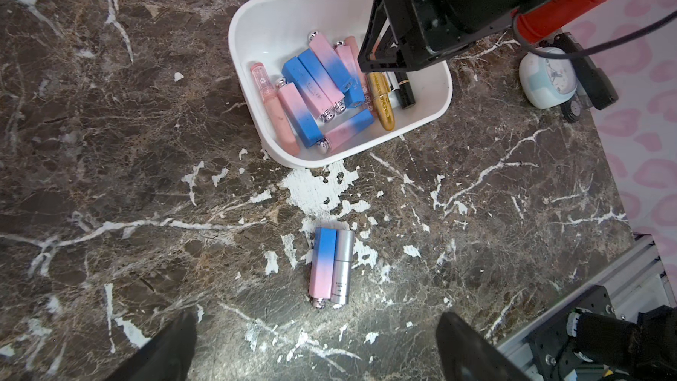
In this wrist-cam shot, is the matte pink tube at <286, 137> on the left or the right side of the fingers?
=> Left!
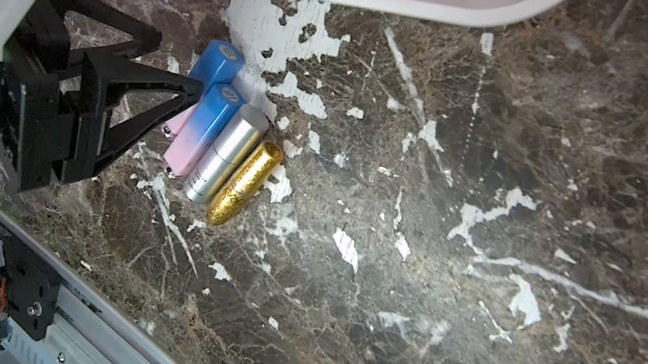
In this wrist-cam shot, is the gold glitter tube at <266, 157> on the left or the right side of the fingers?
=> Left!
